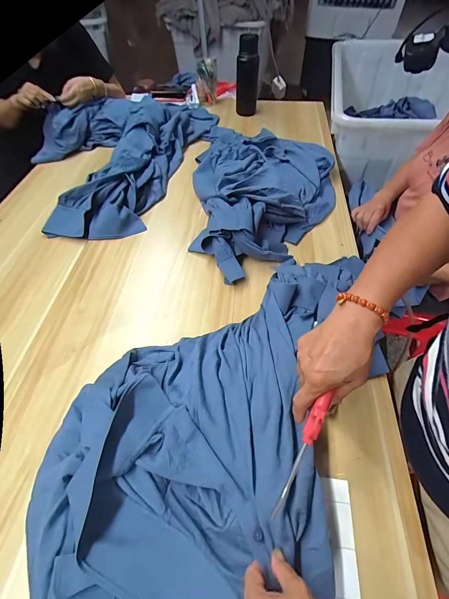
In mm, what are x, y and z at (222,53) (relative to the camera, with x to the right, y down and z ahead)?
(-13, -1493, 1780)

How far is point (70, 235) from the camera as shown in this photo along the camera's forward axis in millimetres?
736

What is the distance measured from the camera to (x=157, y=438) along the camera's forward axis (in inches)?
16.25

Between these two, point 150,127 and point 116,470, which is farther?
point 150,127

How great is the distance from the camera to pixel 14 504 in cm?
43.0

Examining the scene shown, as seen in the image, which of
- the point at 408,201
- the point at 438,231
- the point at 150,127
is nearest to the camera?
the point at 438,231

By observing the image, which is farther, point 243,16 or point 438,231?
point 243,16

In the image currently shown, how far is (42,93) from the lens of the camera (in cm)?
88.7

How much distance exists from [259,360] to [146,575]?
0.984 ft

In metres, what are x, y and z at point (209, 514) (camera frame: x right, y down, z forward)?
(-0.021, 0.288, 0.392)

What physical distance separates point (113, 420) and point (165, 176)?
732 mm

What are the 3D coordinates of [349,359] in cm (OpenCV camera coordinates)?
(13.8, 6.6, 32.5)

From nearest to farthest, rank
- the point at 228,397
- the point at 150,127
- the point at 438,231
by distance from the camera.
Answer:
the point at 438,231, the point at 228,397, the point at 150,127

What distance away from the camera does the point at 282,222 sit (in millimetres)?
735

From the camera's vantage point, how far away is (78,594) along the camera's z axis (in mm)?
333

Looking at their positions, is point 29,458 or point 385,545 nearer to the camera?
point 385,545

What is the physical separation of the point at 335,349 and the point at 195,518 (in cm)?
29.7

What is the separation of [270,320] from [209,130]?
0.851 meters

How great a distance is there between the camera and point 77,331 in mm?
585

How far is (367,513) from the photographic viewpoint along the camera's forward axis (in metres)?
0.416

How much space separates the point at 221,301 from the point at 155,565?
431 millimetres

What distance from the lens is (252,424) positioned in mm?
426

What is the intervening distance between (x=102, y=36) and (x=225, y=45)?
2.352 ft
